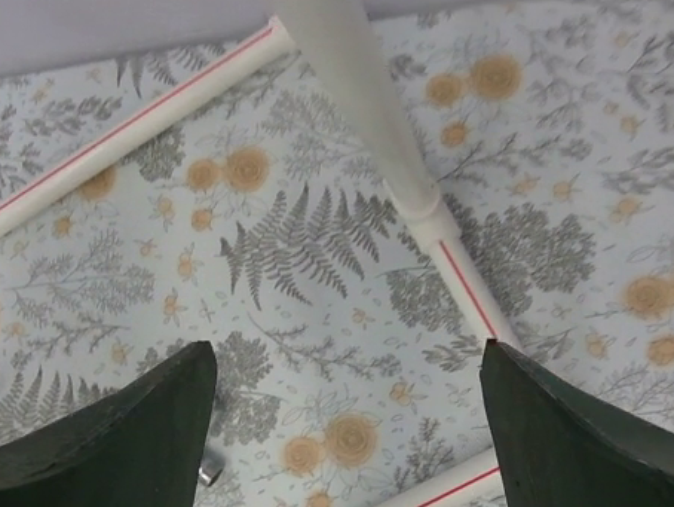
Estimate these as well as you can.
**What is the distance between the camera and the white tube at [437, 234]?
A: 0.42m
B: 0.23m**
A

